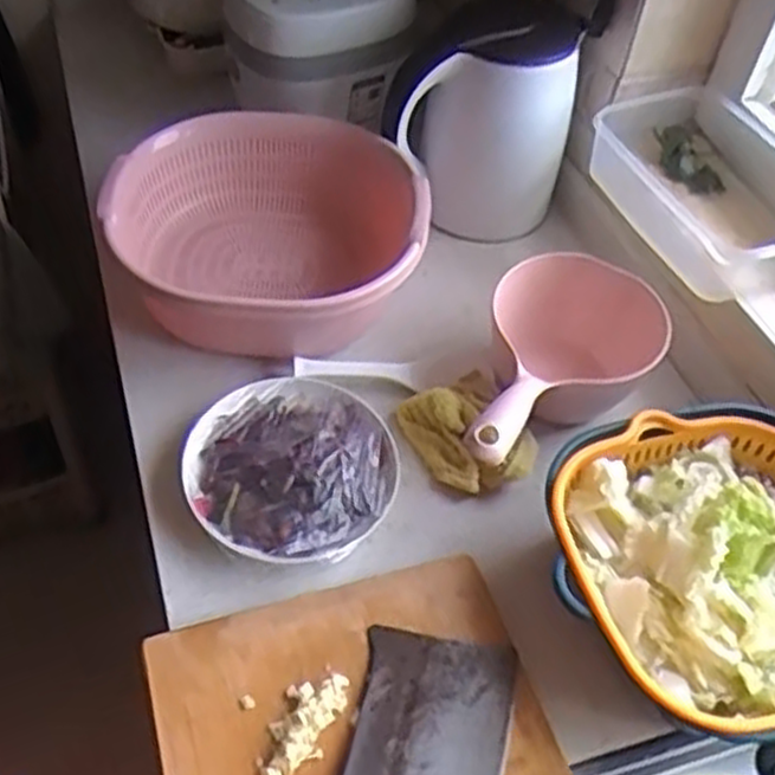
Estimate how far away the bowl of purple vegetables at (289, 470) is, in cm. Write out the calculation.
Edge pixels: (180, 470), (400, 470)
Physical size: about 19.0 cm
Size in pixels = 400 - 180 = 220 px
Focal length: about 890 px
Distance from the camera = focal length * physical size / size in pixels = 890 * 19.0 / 220 = 76.9 cm
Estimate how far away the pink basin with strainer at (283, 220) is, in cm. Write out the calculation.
Edge pixels: (99, 222), (430, 222)
Physical size: about 31.1 cm
Size in pixels = 430 - 99 = 331 px
Distance from the camera = focal length * physical size / size in pixels = 890 * 31.1 / 331 = 83.6 cm
